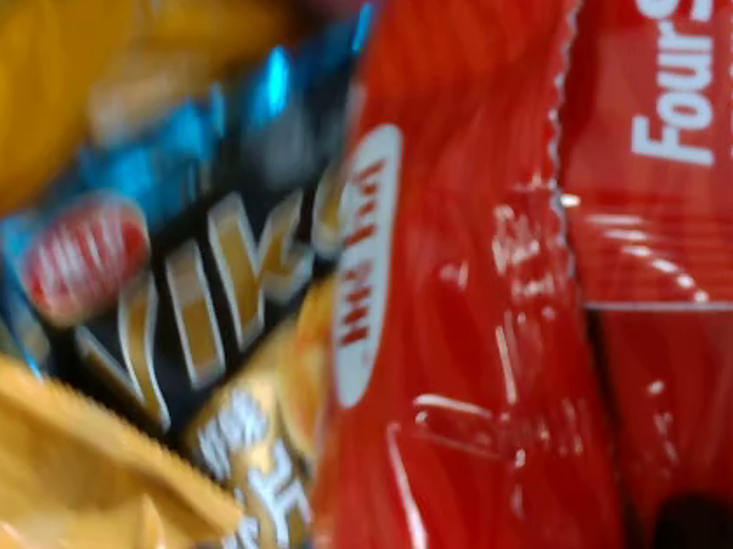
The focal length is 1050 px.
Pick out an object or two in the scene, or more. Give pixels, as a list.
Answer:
- red bag (510, 342)

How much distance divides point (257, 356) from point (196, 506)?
40 mm

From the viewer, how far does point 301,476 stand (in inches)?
9.98

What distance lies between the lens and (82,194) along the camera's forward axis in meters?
0.260

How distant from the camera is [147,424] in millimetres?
257

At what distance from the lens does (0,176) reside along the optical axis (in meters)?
0.188

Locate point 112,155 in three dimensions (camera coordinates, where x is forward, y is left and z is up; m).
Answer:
(0.258, 0.063, 0.030)

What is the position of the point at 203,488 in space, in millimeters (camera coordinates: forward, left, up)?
(254, 40, -52)

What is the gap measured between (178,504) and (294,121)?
0.322ft

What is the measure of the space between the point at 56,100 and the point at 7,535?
119 millimetres

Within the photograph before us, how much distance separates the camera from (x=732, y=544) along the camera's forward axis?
103 mm

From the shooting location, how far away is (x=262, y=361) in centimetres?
25.1

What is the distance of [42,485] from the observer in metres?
0.251

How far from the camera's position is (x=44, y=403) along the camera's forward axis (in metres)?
0.253
